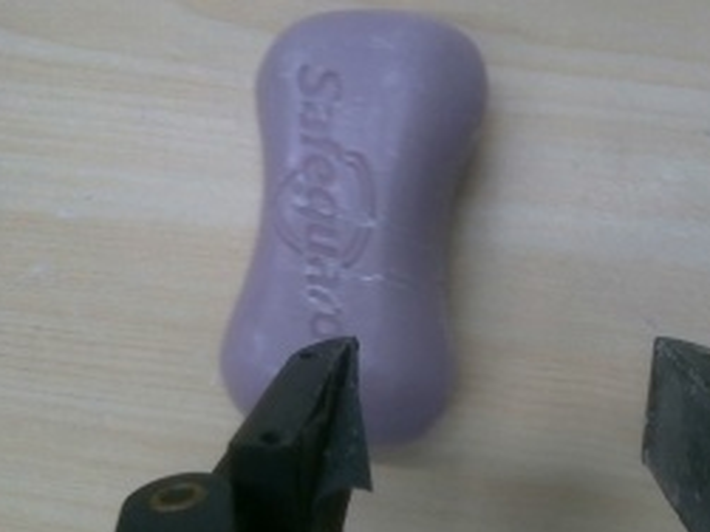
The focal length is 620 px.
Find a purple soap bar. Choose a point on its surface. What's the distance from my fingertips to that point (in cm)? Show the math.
Where the fingertips would meet: at (494, 387), depth ≈ 11.2 cm
Purple soap bar: at (369, 86), depth ≈ 12.4 cm
Ahead = object depth − fingertip depth = 12.4 − 11.2 = 1.2 cm
Right of the fingertips ≈ -2.4 cm
Down from the fingertips ≈ -6.0 cm
Straight-line distance = √(ahead² + right² + down²) = √(1.2² + (-2.4)² + (-6.0)²) = 6.6 cm
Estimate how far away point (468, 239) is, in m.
0.15
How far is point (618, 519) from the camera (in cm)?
14.4
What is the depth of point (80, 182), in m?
0.17
